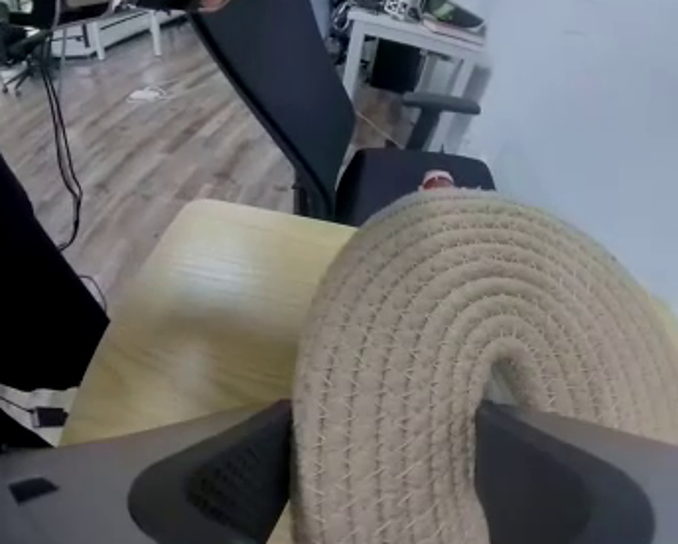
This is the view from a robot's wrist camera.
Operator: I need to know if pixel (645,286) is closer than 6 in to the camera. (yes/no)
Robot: No
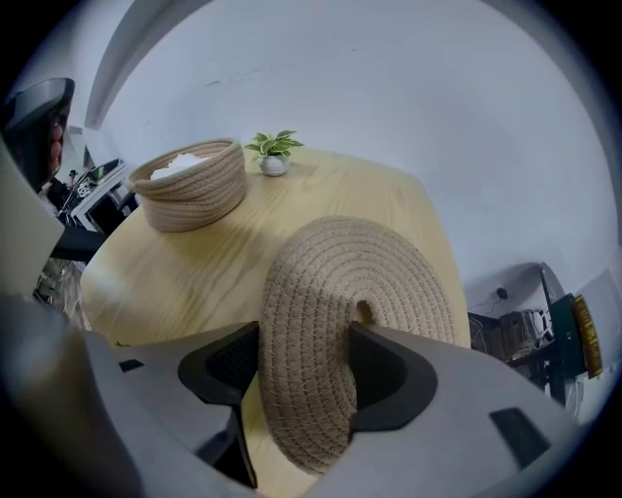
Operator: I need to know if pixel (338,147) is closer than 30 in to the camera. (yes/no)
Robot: Yes
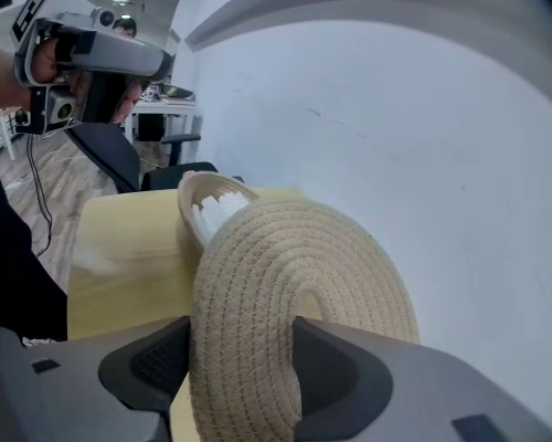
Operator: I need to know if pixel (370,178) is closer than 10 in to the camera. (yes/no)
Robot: No
